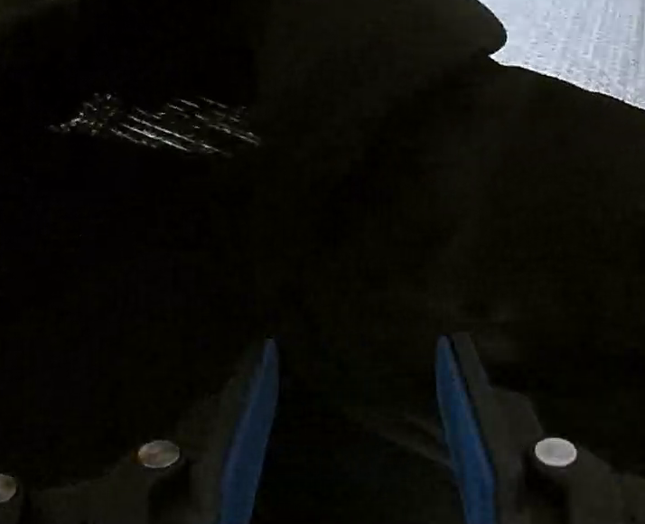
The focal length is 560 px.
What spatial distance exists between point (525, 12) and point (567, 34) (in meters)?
0.027

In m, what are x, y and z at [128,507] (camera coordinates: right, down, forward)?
(-0.026, 0.034, 0.067)

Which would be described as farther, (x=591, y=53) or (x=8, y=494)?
(x=591, y=53)

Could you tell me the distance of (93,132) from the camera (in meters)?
0.207

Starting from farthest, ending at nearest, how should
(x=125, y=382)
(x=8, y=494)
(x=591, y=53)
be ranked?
(x=591, y=53)
(x=125, y=382)
(x=8, y=494)

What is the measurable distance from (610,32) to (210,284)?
236mm

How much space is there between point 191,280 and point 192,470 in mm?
94

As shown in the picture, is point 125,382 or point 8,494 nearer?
point 8,494

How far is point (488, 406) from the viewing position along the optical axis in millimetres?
89

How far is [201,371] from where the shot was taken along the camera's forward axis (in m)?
0.149

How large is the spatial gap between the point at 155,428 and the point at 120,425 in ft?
0.035

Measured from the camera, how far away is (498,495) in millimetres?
70

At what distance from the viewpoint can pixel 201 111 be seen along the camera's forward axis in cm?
20.9

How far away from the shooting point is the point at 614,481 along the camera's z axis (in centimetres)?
6.5

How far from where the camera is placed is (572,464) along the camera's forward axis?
0.228ft

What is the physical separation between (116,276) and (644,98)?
0.745ft

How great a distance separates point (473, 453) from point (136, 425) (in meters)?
0.096

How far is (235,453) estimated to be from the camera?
0.275 feet

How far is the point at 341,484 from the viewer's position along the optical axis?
0.124m

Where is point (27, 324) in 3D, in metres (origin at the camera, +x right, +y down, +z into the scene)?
(-0.095, 0.022, 0.161)

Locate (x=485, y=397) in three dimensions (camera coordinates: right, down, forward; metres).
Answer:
(0.028, 0.024, 0.091)

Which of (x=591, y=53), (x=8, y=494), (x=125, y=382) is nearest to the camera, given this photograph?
(x=8, y=494)
